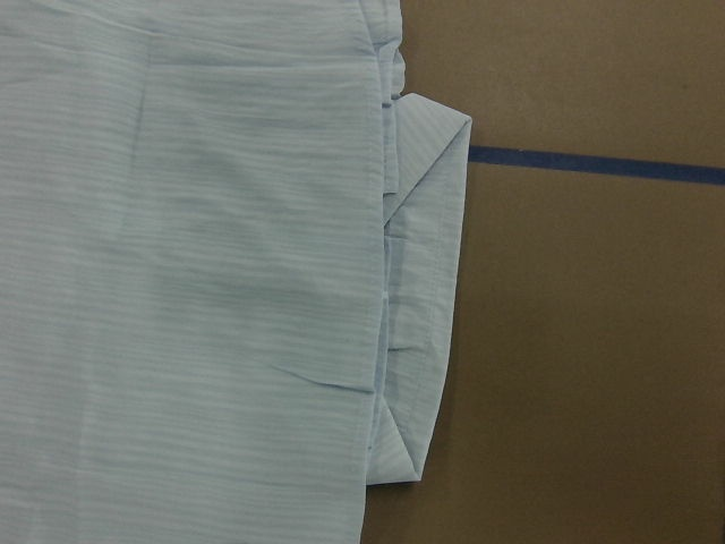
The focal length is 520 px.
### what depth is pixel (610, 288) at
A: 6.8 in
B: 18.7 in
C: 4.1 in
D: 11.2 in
D

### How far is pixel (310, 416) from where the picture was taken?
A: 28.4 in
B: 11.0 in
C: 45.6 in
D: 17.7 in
B

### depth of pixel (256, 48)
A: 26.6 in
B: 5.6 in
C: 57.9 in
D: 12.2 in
D

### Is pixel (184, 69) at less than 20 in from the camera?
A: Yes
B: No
A

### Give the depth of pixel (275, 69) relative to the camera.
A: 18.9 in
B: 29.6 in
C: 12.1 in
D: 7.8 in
C

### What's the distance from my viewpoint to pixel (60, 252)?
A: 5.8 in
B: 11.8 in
B

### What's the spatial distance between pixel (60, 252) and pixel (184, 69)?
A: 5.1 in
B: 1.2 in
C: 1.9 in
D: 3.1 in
A

